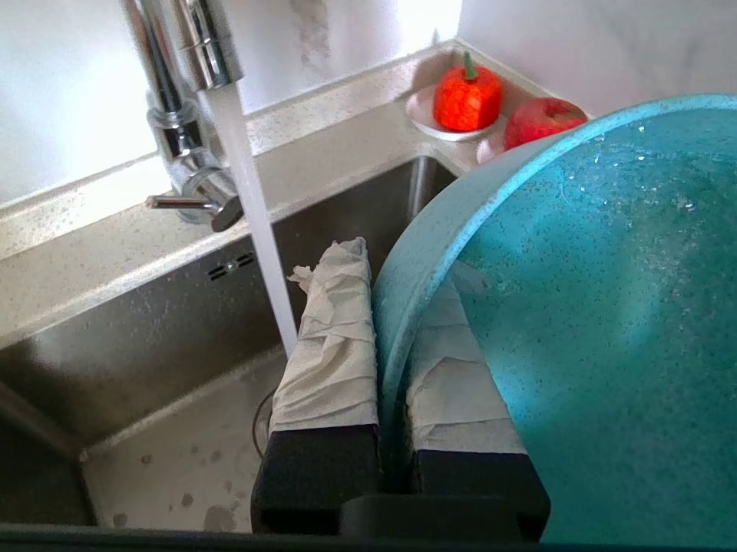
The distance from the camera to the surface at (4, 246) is 43.3 centimeters.
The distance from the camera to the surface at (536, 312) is 15.8 centimeters.
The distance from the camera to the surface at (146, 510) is 51.4 centimeters.
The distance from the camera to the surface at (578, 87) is 51.4 centimeters.
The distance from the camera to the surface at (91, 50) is 38.6 centimeters.
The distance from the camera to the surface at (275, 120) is 53.1 centimeters.
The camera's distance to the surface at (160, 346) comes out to 50.5 centimeters.
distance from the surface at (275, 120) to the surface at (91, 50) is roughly 19.1 centimeters
